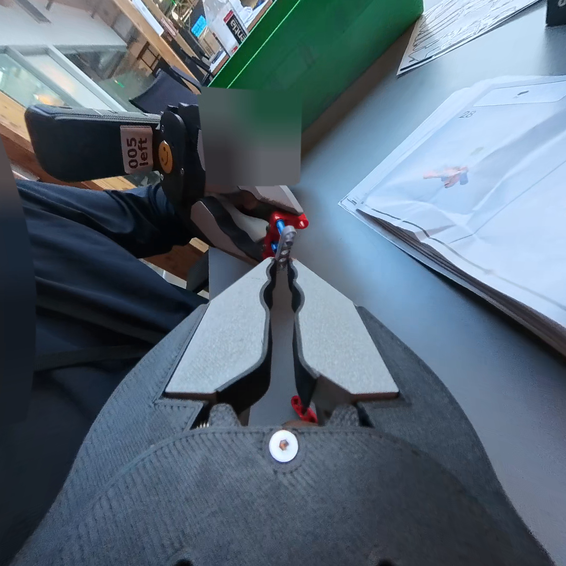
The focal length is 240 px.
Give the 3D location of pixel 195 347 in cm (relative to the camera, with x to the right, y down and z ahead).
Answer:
(-2.8, 2.1, 7.7)

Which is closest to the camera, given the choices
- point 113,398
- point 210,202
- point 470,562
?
point 470,562

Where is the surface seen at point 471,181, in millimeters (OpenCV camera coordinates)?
(111, -60, 139)

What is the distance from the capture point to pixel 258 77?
277 millimetres

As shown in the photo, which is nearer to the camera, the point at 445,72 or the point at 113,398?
the point at 113,398

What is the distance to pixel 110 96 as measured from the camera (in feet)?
12.219

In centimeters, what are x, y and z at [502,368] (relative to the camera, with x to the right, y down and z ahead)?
(9.5, 3.7, 10.3)

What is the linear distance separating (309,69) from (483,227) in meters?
0.294

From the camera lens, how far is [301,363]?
0.236 feet

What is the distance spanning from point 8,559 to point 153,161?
0.998ft

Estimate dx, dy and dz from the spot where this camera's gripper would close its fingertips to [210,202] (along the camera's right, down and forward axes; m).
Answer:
(-0.060, -0.053, 0.044)

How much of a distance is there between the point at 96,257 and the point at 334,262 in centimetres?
28.0

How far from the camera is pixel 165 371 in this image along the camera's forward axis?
69 mm

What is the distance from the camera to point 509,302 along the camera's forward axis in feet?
0.309

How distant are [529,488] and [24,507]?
29.6 centimetres

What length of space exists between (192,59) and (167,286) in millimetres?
5137

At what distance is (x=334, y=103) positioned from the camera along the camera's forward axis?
0.321m

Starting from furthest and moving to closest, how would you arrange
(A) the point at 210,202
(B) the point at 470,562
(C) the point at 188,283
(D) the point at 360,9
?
(C) the point at 188,283
(D) the point at 360,9
(A) the point at 210,202
(B) the point at 470,562

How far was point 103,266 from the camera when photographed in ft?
0.931

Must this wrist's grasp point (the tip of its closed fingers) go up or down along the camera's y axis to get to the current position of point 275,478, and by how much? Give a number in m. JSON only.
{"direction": "down", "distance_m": 0.051}

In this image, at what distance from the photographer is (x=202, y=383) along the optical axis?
0.066 meters

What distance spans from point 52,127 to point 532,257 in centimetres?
26.4

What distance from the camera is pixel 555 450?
8.5cm

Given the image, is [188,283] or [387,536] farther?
[188,283]

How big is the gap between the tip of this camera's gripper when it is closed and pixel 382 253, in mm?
72

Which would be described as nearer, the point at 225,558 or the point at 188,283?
the point at 225,558

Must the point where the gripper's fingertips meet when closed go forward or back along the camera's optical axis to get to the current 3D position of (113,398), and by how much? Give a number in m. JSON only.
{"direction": "back", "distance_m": 0.090}
